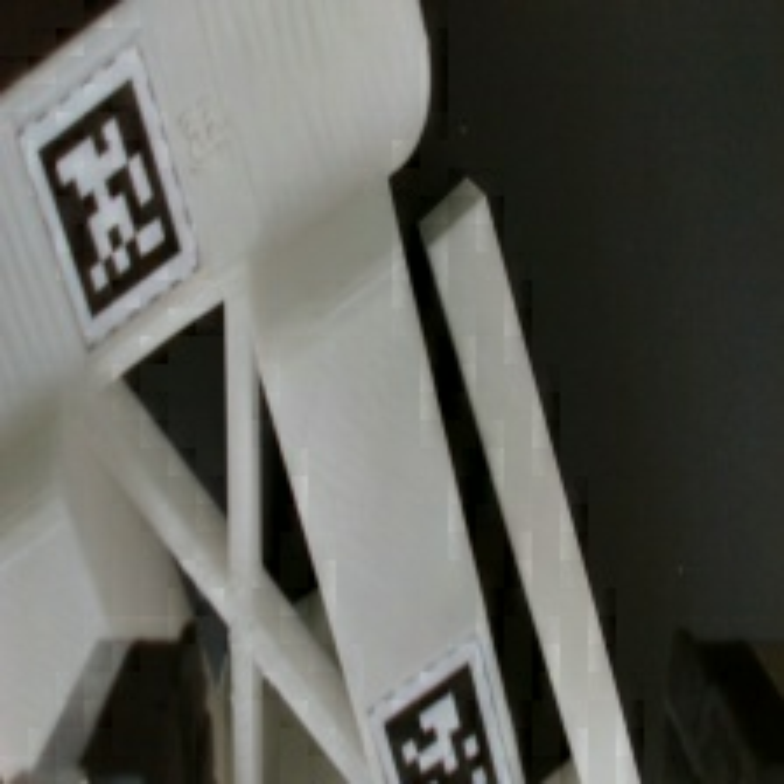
Before I do anything, I need to know how wide the black-and-white square tag at x=99, y=166 is.

About 2.3 cm

Along the viewing direction, how far away is the black-and-white square tag at x=99, y=166?

About 10.4 cm

